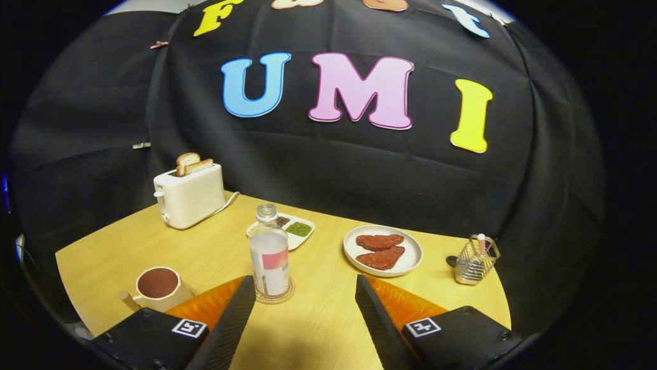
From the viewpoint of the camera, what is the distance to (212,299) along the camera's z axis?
90mm

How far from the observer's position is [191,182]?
0.469m

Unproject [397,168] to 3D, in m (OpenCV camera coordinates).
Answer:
(0.227, -0.064, 0.650)

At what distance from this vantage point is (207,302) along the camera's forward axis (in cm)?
8.5

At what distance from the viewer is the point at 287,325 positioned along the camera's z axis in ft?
0.761

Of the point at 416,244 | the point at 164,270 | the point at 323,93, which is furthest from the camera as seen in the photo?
the point at 323,93

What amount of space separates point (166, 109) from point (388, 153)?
1.091m

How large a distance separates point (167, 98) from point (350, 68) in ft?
3.043

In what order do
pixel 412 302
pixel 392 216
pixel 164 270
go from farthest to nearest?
pixel 392 216 → pixel 164 270 → pixel 412 302

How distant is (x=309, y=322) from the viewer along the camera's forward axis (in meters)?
0.243

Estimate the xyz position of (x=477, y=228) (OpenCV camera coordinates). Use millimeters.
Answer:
(592, 181, 640)

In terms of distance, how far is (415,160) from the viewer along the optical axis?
629mm

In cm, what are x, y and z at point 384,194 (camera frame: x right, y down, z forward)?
(19.3, 3.4, 68.5)

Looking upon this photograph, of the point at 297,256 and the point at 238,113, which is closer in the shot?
the point at 297,256

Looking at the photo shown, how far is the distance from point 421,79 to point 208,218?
85.9cm

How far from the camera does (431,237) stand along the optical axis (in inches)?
20.88

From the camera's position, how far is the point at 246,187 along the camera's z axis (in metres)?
0.797

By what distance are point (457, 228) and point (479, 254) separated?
40.0cm

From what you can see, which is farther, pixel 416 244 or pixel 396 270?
pixel 416 244

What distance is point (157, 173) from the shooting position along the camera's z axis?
0.869 meters

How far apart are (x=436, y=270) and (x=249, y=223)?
50.7cm

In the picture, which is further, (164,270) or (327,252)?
(327,252)

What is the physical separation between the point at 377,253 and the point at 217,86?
90.7 cm
